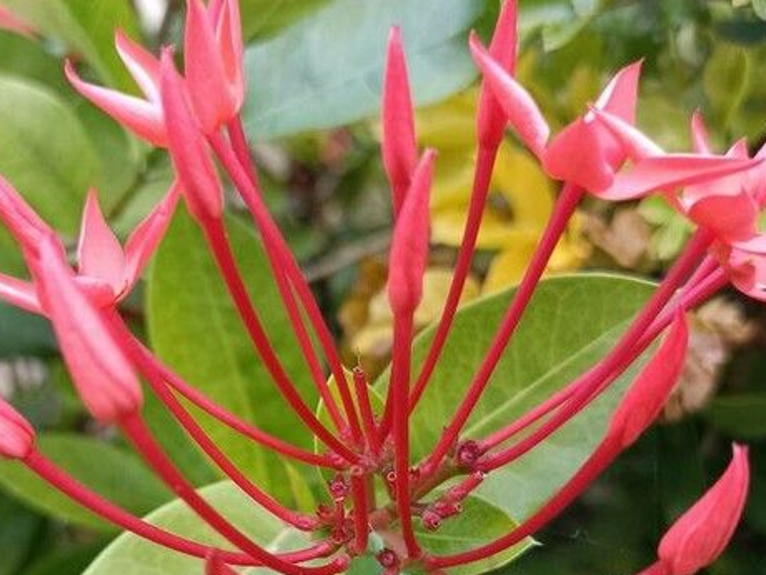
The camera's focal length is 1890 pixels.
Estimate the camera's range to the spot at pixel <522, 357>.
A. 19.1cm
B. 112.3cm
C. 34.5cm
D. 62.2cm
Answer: A.
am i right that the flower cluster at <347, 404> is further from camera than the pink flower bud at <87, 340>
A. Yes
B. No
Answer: A.
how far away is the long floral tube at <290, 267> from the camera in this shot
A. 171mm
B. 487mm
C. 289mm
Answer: A.
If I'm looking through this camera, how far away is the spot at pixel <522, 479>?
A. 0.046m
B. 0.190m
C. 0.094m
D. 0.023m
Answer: B.
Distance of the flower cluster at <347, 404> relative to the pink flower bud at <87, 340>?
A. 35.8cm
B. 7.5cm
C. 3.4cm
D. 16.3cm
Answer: C.
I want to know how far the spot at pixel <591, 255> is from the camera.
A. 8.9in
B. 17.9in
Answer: A.
